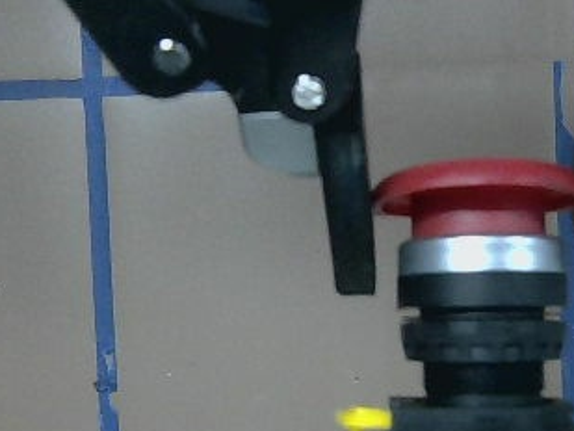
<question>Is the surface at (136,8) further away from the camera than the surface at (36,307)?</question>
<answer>No.</answer>
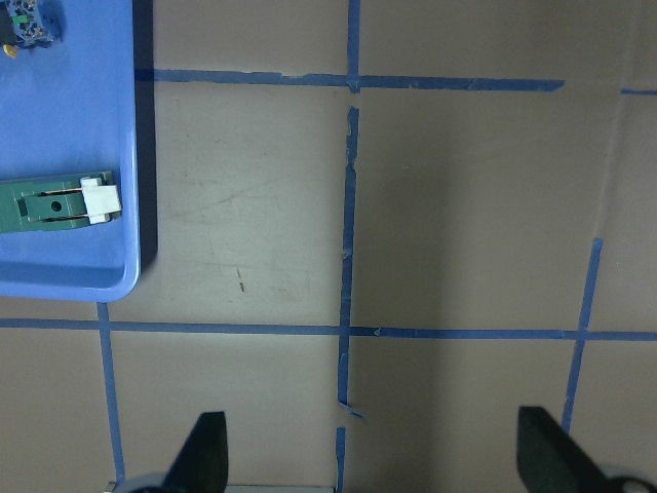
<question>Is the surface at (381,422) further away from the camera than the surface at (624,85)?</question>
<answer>Yes.</answer>
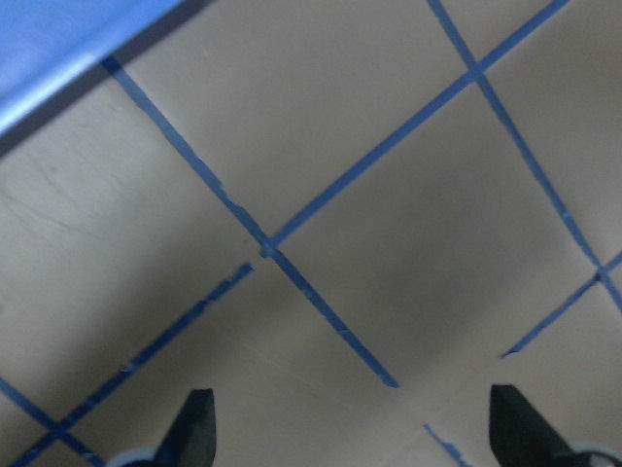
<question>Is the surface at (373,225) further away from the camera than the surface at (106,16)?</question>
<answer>Yes.</answer>
